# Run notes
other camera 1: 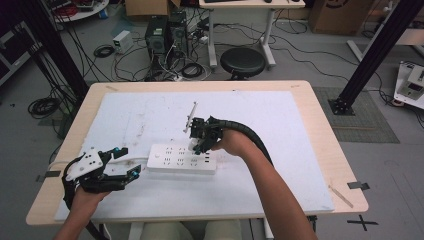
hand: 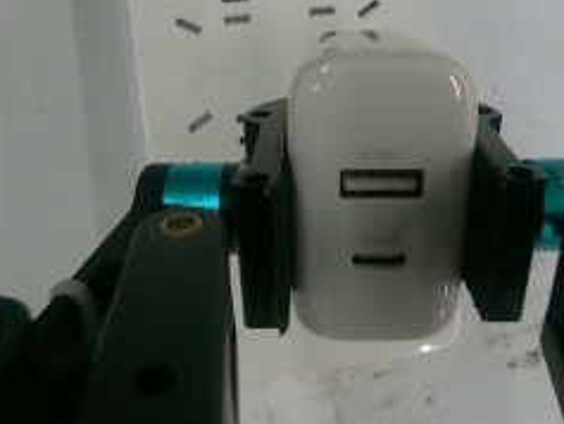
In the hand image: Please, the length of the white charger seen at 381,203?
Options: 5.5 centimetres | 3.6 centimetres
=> 5.5 centimetres
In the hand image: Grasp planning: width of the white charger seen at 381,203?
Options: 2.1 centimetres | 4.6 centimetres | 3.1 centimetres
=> 3.1 centimetres
